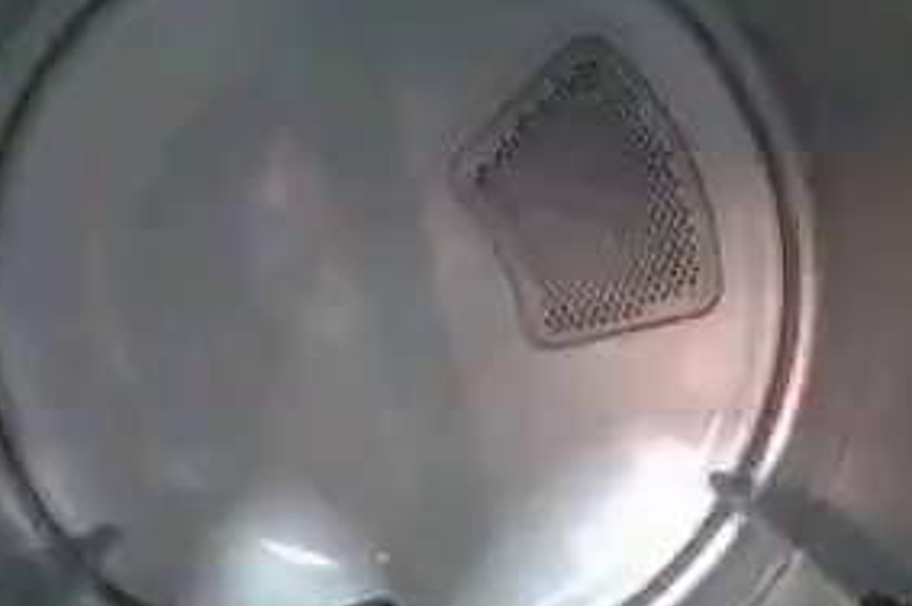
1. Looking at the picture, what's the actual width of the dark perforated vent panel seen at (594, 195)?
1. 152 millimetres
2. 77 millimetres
1. 152 millimetres
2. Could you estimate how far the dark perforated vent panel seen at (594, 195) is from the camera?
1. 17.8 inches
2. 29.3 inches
2. 29.3 inches
